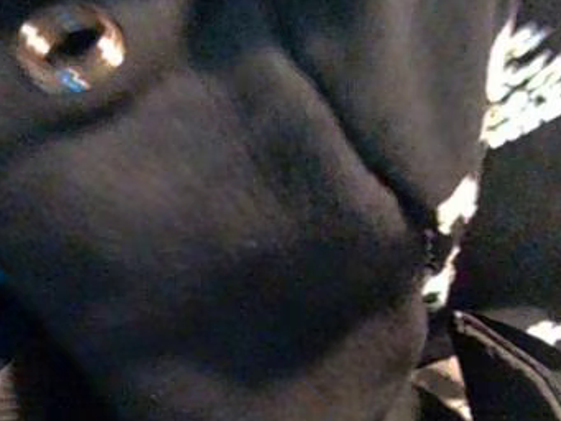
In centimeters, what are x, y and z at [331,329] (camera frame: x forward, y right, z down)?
(9.3, 0.7, 1.7)

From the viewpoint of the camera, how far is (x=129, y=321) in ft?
0.277

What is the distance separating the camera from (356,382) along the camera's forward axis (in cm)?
10.2

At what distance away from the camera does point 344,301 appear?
3.61 inches

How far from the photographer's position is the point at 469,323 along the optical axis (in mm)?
98

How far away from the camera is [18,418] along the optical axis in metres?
0.083

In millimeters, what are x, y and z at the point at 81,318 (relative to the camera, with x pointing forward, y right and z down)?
(85, -26, 14)

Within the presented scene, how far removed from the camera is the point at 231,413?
9.3cm

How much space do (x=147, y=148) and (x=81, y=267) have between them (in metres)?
0.017

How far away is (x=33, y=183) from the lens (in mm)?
76

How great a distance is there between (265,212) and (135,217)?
0.017m

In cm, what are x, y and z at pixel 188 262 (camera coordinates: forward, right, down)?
(8.0, -1.1, 0.6)

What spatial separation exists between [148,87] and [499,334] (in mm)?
61

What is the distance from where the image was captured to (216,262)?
8.1 centimetres

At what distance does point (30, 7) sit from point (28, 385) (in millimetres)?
48

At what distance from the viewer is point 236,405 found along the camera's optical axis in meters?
0.093
